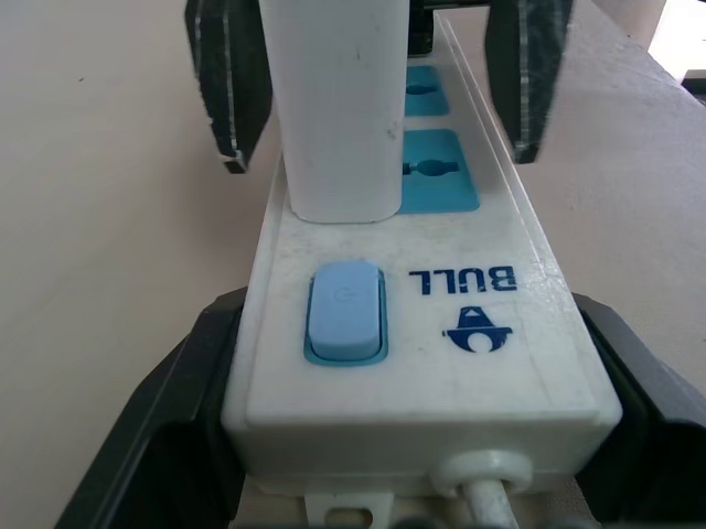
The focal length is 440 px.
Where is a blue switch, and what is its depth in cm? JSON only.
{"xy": [348, 312], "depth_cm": 6.9}
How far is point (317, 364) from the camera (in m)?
0.066
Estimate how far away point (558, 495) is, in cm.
8.2
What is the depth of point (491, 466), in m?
0.064
